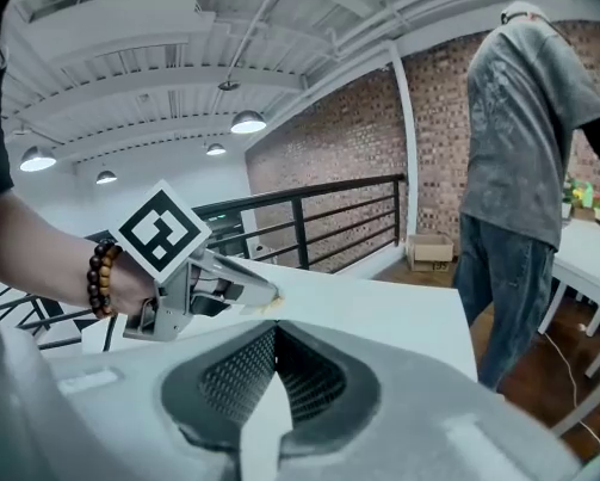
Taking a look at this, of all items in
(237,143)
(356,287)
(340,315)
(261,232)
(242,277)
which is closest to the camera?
(242,277)

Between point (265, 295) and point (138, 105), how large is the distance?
413.9 centimetres

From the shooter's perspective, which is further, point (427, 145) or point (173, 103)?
point (173, 103)

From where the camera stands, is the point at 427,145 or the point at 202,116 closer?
the point at 427,145

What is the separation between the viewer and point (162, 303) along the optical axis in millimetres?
140

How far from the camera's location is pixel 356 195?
107.73 inches

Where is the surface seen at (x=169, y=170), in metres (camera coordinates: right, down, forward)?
(-3.851, -2.107, 4.364)

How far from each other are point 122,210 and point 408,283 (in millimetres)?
6659

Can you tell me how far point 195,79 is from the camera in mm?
1717

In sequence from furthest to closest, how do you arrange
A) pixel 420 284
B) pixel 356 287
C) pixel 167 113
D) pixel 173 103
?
1. pixel 167 113
2. pixel 173 103
3. pixel 420 284
4. pixel 356 287

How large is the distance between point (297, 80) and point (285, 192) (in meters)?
2.92

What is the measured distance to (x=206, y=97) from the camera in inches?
103.01

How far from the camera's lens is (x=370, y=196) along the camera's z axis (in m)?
2.53

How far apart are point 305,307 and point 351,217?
2.73 metres

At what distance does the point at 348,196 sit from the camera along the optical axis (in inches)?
112.19

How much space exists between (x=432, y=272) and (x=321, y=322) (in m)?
1.94

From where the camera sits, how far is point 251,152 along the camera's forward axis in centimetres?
534.6

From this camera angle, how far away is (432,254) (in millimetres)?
1637

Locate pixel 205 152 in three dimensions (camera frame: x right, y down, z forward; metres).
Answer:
(-2.940, -2.808, 4.879)

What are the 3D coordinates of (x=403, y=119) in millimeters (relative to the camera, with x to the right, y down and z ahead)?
(1267, -1401, 1780)

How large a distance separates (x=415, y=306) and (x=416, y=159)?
204.5 centimetres

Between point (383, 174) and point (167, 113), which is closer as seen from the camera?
point (383, 174)

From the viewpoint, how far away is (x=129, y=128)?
8.123ft
